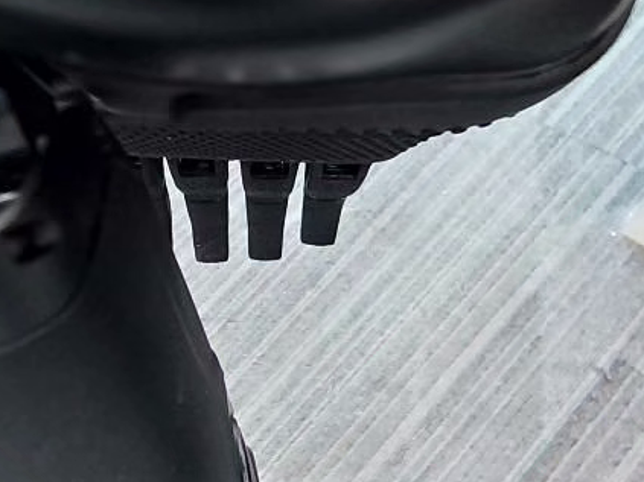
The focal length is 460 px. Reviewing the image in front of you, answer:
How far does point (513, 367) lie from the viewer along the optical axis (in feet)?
2.029

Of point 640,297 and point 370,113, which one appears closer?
point 370,113

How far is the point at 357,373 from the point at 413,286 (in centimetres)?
14.5

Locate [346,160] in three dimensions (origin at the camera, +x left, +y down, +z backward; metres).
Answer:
(-0.005, -0.018, -0.101)

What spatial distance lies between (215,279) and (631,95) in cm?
68.6

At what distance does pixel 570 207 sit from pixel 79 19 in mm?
731

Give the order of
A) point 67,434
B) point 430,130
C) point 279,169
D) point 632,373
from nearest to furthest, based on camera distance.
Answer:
point 67,434, point 430,130, point 279,169, point 632,373

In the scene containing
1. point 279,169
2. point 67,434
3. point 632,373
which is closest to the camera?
point 67,434

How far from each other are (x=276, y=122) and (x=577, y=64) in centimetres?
4.1

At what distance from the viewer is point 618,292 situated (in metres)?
0.626

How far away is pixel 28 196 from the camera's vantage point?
0.047 m

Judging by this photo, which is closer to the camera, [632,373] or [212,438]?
[212,438]

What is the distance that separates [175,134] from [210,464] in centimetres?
5.6

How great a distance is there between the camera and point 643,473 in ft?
1.818

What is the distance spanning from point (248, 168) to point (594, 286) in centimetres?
62.7

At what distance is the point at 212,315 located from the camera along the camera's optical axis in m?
0.732

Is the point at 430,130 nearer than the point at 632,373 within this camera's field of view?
Yes

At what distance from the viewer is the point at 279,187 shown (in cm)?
13.5

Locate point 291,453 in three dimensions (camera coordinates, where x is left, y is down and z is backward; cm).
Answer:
(4.3, 28.3, -63.2)

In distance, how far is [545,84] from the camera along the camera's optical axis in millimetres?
66

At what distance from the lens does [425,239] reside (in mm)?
705

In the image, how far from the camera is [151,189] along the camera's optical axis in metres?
0.121

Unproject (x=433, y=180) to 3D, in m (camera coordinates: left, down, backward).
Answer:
(-0.169, -0.095, -0.739)
